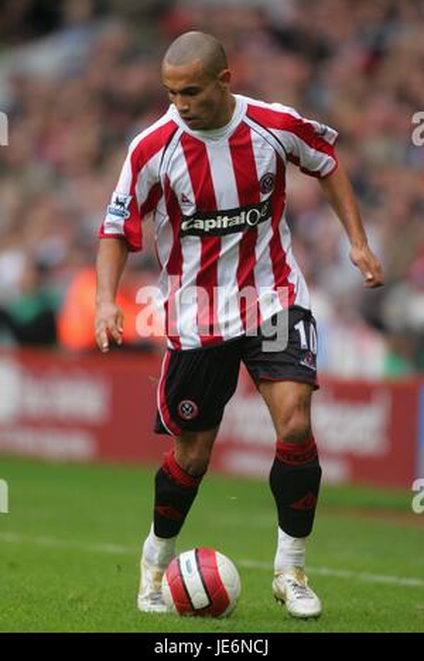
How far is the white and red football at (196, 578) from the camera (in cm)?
1323.4
